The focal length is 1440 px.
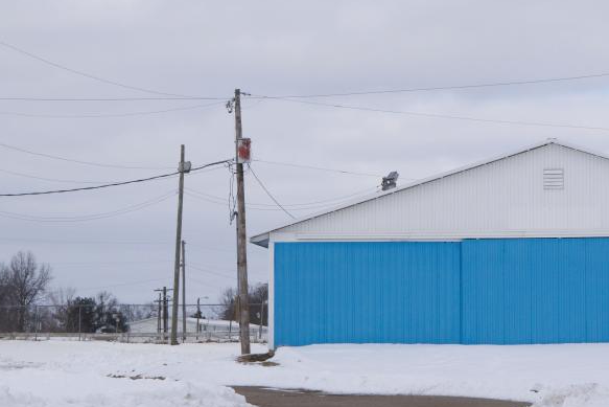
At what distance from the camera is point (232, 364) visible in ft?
132

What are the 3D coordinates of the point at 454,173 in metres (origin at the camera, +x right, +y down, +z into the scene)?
(4.82, -0.97, 45.87)

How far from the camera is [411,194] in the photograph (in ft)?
151

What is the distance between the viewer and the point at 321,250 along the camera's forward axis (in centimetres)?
4585

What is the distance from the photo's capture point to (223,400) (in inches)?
936

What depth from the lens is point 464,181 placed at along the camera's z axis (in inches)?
1810

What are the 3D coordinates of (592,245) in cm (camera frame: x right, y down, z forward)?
(903, 132, 4463)

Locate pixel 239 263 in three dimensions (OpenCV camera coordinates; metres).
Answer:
(-2.04, 1.89, 45.93)

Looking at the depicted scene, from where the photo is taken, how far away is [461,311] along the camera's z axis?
4497 centimetres

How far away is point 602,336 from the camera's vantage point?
44.1m

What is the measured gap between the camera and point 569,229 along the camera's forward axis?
45.0m

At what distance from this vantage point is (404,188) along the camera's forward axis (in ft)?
150
